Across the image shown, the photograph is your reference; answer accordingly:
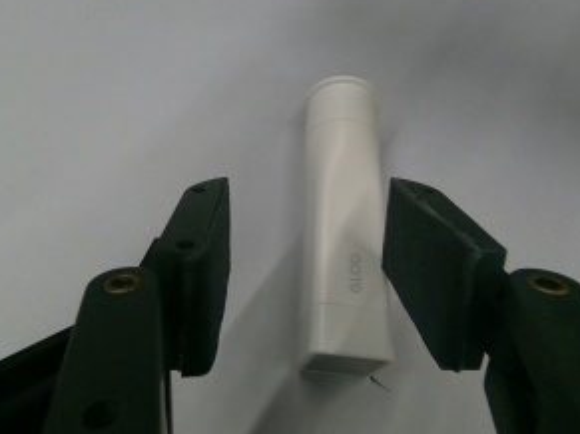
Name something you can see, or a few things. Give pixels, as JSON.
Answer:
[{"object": "white tube", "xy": [345, 233]}]

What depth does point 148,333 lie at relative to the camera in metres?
0.060

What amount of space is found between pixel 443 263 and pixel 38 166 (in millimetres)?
131

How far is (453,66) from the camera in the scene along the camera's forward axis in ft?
0.648

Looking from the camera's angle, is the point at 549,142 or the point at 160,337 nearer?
the point at 160,337

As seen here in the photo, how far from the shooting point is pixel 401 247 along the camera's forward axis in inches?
3.68

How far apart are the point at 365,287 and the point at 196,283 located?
0.041 meters

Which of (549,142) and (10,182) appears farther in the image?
(549,142)

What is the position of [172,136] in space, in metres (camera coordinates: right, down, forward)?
(-0.043, -0.029, 0.155)

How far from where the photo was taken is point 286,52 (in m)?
0.190

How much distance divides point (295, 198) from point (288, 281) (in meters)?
0.031

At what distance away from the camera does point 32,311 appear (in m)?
0.115

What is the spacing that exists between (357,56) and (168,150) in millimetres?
97

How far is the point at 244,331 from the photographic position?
0.119m

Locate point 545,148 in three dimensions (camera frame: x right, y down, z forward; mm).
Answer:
(102, -27, 174)

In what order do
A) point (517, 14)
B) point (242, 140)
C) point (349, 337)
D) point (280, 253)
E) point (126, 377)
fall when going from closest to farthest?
1. point (126, 377)
2. point (349, 337)
3. point (280, 253)
4. point (242, 140)
5. point (517, 14)

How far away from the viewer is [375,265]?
0.332ft

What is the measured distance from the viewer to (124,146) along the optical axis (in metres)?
0.151
